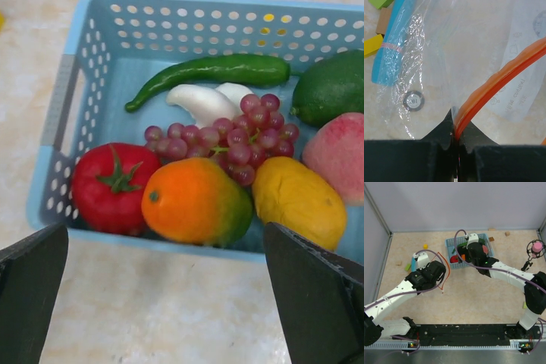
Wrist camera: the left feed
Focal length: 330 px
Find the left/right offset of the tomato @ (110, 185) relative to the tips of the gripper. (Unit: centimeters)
left 4.5

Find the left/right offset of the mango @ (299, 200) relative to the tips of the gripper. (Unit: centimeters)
right 9.7

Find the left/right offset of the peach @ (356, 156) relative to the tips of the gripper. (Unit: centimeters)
right 14.3

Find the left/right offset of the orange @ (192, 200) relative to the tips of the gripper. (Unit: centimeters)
right 1.6

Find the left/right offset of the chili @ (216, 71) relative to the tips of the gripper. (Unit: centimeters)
right 4.6

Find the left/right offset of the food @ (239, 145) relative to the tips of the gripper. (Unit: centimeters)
right 5.8

